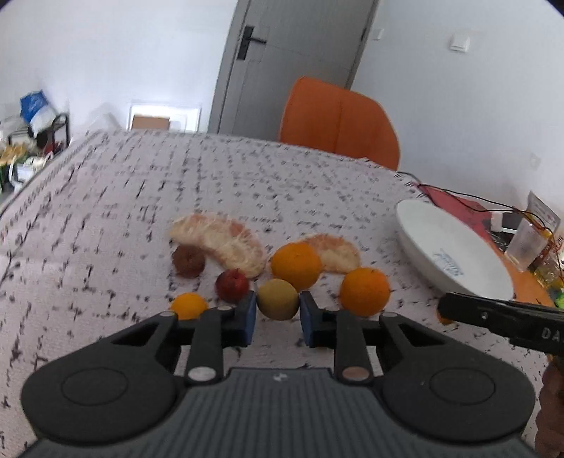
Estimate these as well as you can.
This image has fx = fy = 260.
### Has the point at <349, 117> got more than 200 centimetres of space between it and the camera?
No

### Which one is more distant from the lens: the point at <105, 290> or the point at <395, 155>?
The point at <395, 155>

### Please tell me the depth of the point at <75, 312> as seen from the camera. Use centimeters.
13.0 centimetres

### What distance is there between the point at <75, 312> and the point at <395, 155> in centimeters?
94.2 centimetres

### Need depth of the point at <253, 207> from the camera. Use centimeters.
28.4 centimetres

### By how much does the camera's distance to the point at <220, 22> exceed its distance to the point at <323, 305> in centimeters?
92.9 centimetres

